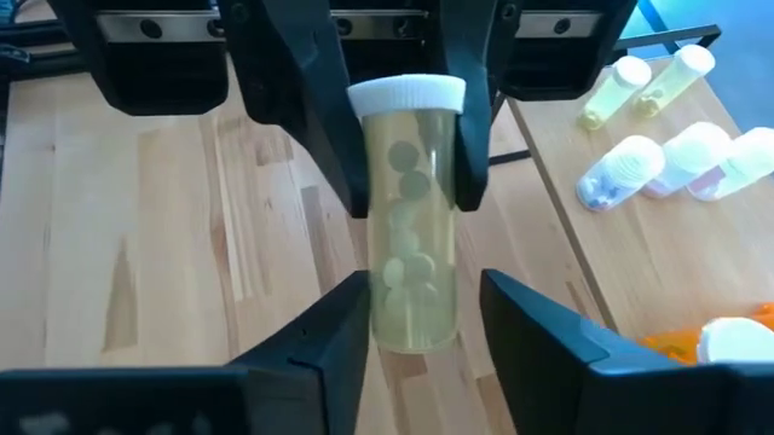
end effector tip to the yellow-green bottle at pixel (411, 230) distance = 2.4cm
